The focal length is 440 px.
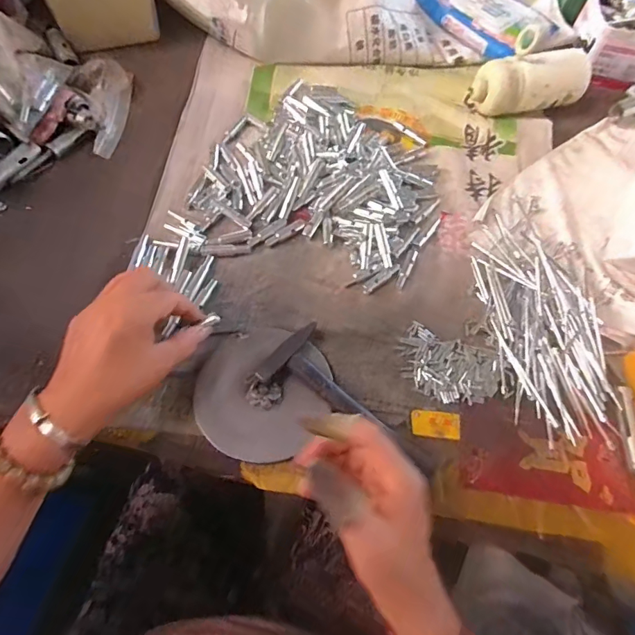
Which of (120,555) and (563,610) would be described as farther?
(563,610)

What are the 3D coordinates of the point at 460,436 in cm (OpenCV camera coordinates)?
(13.2, 11.0, 40.8)

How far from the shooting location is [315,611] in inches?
19.82

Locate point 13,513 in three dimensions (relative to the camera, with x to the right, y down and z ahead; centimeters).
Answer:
(-21.3, 13.7, 30.9)

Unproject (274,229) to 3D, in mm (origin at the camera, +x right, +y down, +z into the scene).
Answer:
(-49, -100, 501)

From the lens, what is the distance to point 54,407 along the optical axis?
0.324 meters

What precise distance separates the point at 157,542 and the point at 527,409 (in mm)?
424

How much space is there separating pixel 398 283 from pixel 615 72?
47.4 cm

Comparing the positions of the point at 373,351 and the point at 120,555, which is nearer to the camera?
the point at 373,351

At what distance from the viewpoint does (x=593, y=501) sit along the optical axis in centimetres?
38.6

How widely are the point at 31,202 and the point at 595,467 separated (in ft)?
2.104

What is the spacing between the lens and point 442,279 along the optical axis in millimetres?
489

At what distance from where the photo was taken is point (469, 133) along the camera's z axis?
58.9cm

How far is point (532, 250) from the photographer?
0.505 meters

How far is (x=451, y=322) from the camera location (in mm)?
466

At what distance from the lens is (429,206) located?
1.736 ft

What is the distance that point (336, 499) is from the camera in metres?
0.285

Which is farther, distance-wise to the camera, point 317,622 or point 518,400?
point 317,622

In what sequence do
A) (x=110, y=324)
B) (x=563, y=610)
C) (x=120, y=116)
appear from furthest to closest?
(x=563, y=610) > (x=120, y=116) > (x=110, y=324)

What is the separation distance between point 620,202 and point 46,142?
698mm

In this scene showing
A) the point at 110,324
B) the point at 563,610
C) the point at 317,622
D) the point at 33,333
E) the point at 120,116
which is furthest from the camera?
the point at 563,610

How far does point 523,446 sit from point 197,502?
0.366m

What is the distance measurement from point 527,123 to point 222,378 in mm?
517
